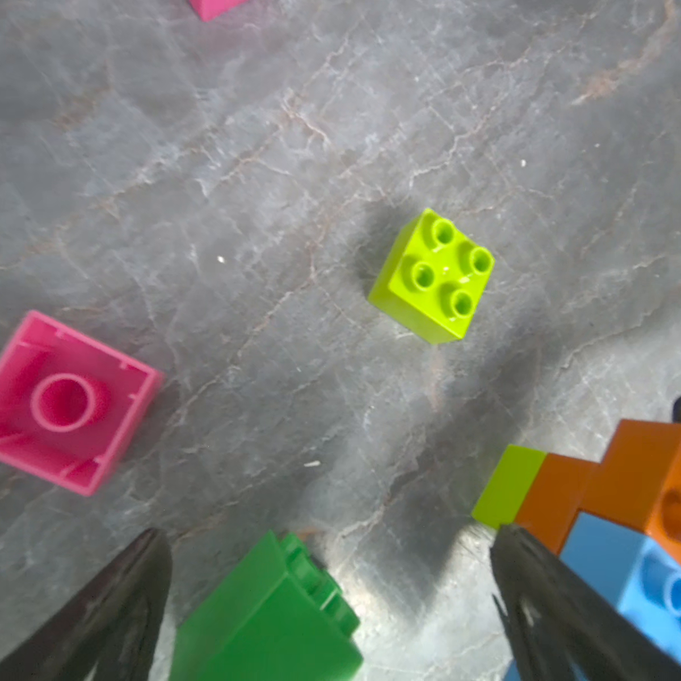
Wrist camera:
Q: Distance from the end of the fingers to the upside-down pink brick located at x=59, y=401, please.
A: approximately 3.1 inches
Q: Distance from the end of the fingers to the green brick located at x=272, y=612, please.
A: approximately 0.7 inches
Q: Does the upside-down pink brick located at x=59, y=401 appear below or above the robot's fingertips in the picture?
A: above
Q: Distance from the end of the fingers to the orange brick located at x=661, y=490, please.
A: approximately 3.5 inches
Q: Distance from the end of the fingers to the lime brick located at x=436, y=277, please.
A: approximately 3.3 inches
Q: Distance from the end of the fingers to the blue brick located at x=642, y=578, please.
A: approximately 3.0 inches
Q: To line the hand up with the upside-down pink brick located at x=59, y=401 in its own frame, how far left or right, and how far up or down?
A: 2.7 inches to the left; 1.2 inches up
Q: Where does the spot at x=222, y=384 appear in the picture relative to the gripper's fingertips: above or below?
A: above
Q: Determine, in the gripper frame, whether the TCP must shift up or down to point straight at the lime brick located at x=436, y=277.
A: up
